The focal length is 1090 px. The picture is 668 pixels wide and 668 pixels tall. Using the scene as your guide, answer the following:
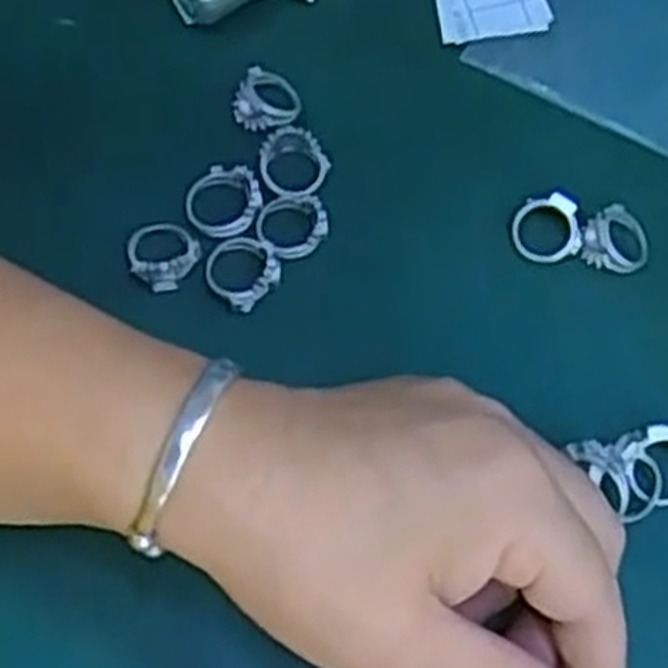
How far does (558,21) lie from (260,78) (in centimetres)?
10.6

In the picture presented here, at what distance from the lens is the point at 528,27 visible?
14.65 inches

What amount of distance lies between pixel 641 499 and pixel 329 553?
112 mm

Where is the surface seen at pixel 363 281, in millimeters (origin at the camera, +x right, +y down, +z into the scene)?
(9, -16, 340)

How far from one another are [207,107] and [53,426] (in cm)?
14.8

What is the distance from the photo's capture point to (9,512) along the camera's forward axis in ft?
0.908

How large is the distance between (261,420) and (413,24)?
0.179 meters

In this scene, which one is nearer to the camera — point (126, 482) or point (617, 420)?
point (126, 482)

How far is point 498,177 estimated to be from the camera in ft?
1.156

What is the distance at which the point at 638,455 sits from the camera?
1.016ft

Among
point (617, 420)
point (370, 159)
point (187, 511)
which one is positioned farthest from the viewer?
point (370, 159)

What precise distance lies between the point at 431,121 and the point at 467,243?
48 millimetres

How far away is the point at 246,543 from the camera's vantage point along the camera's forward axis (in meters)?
0.244

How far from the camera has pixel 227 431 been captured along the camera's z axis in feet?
0.828

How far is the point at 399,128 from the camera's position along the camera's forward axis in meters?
0.362

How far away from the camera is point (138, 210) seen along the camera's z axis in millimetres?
341

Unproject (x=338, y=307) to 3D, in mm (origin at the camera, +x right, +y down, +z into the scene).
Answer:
(1, -8, 336)

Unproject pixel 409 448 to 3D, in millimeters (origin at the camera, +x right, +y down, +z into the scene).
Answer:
(17, 26, 248)

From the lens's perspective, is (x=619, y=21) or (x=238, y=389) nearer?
(x=238, y=389)

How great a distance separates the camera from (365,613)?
0.799ft

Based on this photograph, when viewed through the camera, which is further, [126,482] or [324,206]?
[324,206]

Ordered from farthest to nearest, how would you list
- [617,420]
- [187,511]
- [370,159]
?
[370,159] > [617,420] > [187,511]

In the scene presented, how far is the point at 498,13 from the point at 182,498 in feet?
0.706
